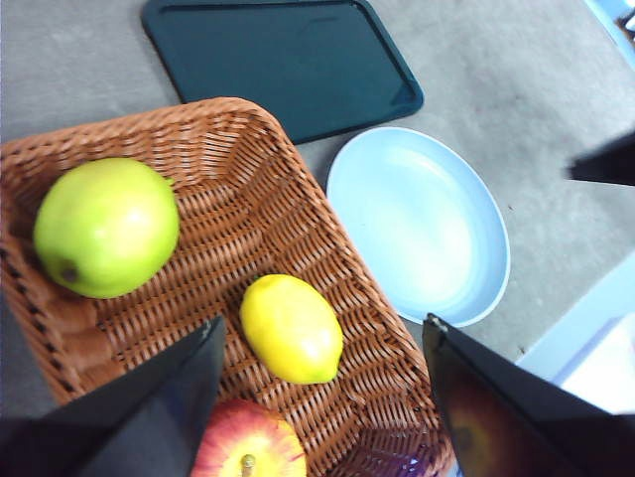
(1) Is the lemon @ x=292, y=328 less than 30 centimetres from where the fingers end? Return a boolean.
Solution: true
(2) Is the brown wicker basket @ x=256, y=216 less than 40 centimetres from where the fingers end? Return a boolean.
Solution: true
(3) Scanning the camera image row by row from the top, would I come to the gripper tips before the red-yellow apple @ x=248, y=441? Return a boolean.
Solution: true
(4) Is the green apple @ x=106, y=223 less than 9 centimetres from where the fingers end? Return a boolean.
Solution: false
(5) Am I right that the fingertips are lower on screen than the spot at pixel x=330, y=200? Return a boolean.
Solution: true
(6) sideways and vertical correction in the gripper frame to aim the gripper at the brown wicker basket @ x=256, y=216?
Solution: left by 5.4 centimetres and down by 3.5 centimetres
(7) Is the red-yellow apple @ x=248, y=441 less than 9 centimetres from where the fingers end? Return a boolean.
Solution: false
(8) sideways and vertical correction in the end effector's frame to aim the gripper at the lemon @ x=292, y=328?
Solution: left by 2.0 centimetres and down by 7.5 centimetres
